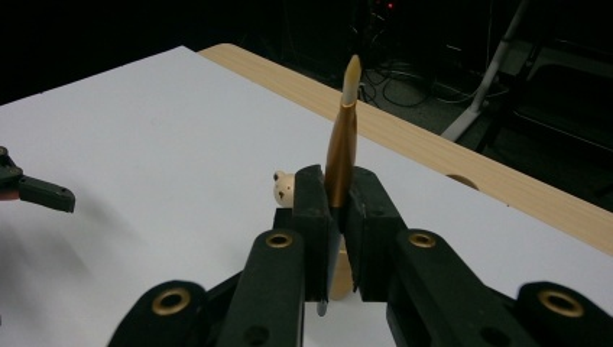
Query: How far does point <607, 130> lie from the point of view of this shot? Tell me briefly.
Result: The range from the camera to point <607, 130> is 31.9 in.
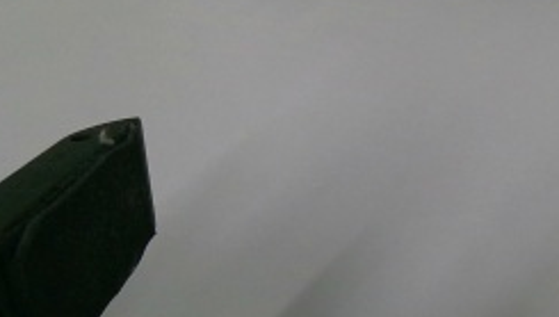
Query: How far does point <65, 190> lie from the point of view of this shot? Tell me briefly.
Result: The range from the camera to point <65, 190> is 2.9 in.
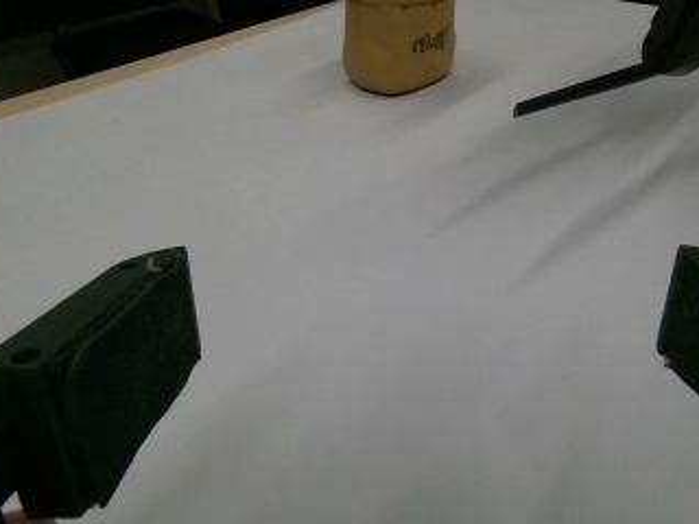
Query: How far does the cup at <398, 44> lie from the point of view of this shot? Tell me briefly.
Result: The range from the camera to the cup at <398, 44> is 12.4 in.
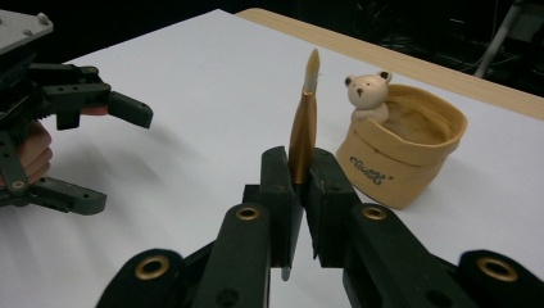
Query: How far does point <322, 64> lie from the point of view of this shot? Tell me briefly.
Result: The range from the camera to point <322, 64> is 16.2 in.
